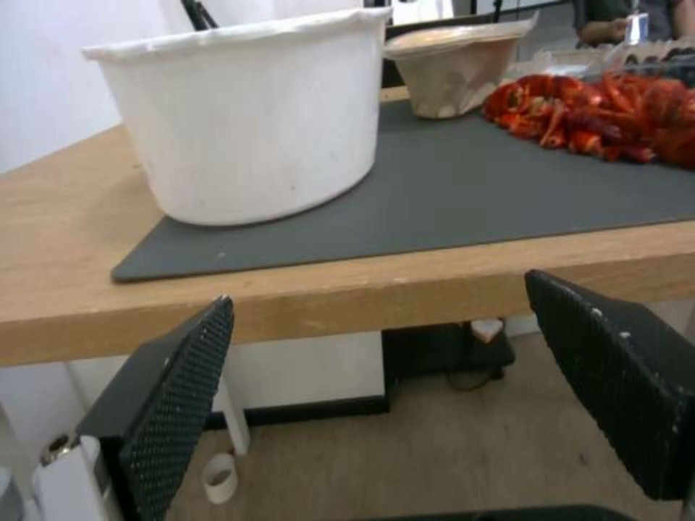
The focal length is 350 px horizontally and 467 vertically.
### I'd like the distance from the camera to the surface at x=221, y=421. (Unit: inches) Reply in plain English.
Roughly 44.3 inches from the viewpoint.

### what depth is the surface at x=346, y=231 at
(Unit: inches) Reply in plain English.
Its depth is about 9.2 inches.

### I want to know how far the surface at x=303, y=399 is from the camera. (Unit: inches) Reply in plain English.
I'd estimate 44.0 inches.

